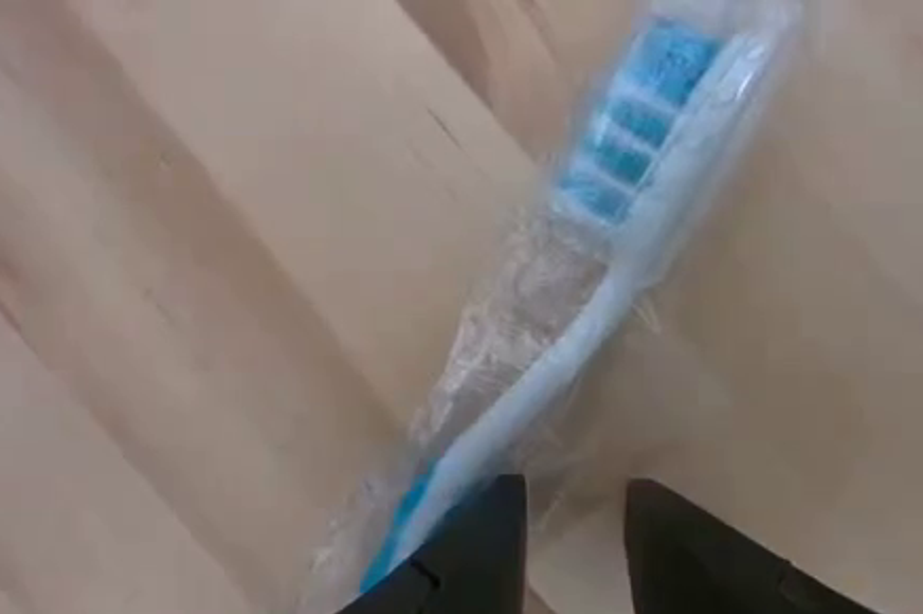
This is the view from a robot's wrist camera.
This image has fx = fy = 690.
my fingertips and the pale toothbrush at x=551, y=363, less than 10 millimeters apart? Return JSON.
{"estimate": false}

